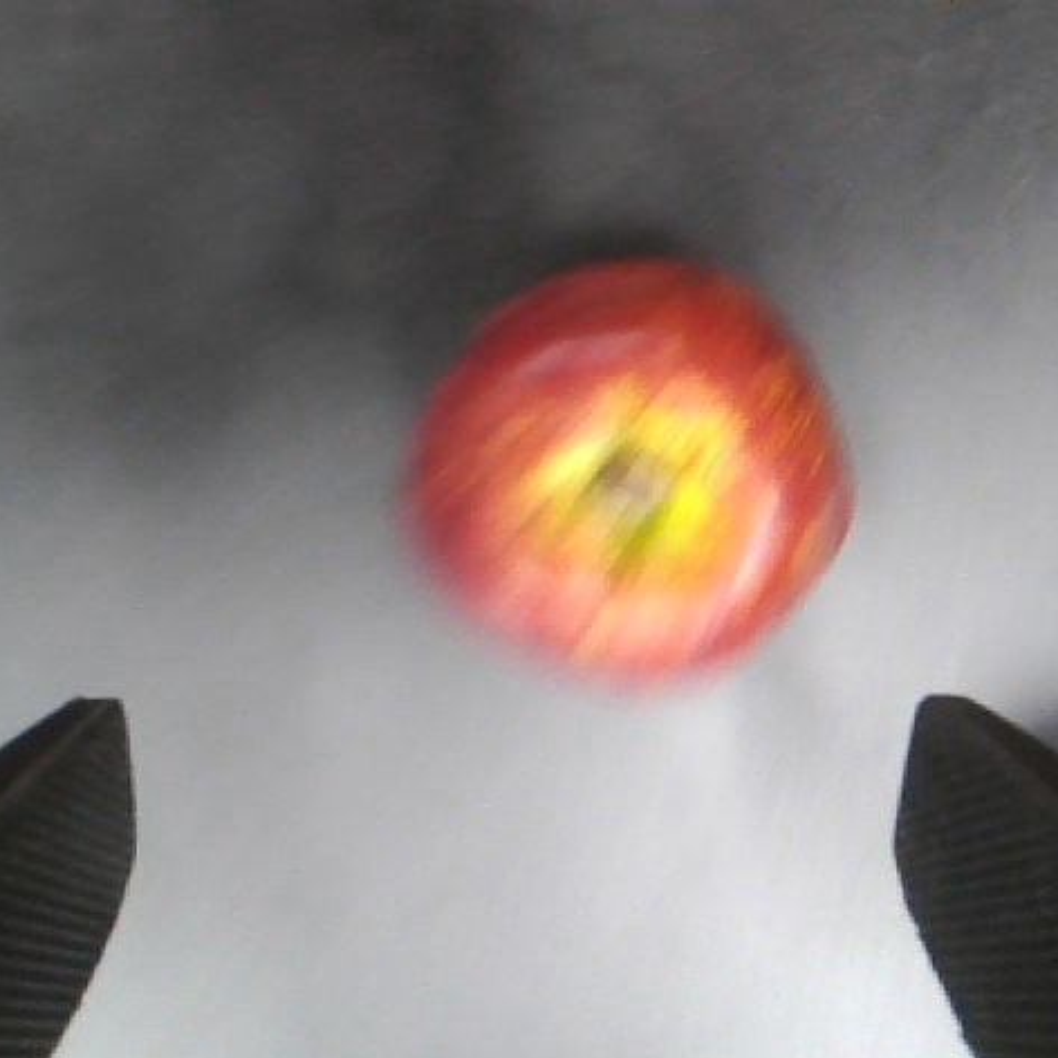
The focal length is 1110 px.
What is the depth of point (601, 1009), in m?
0.226
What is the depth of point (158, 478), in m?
0.230
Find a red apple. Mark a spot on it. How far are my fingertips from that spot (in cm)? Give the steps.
Where the fingertips would meet: pixel (518, 781), depth ≈ 12.0 cm
Red apple: pixel (633, 498), depth ≈ 15.2 cm
Ahead = object depth - fingertip depth = 15.2 - 12.0 = 3.2 cm
Right of the fingertips ≈ 1.6 cm
Down from the fingertips ≈ -3.1 cm
Total distance = sqrt(ahead^2 + right^2 + down^2) = sqrt(3.2^2 + 1.6^2 + (-3.1)^2) = 4.7 cm
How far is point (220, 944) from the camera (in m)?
0.235
